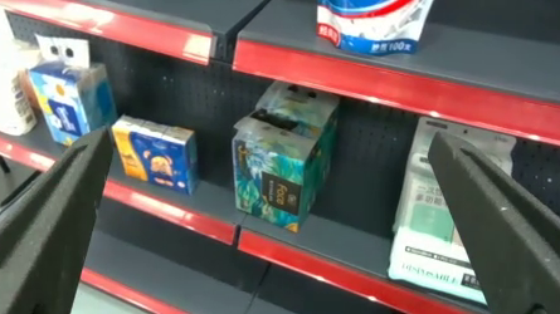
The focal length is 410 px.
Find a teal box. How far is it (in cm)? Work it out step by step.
Position in the image: (73, 92)
Edge pixels: (42, 109), (108, 85)
Size in the image = sqrt((108 - 42)^2 + (109 - 85)^2) = 70 px
Actual size ≈ 15.1 cm
Depth = focal length * actual size / size in the image = 410 * 15.1 / 70 = 88.4 cm
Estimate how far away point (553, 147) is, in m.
0.728
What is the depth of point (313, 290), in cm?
106.2
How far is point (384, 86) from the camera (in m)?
0.466
